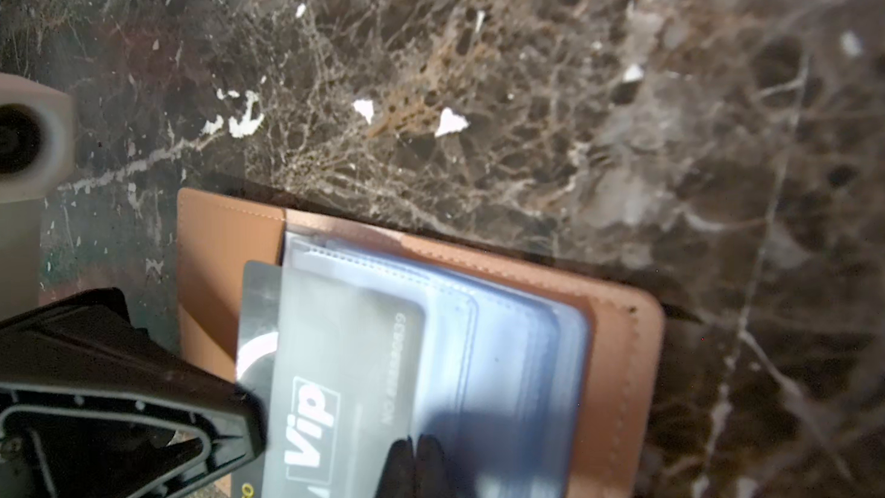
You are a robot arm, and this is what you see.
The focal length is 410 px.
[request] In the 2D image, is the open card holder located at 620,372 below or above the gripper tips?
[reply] Above.
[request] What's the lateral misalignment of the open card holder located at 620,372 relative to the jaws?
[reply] 3.7 cm to the right.
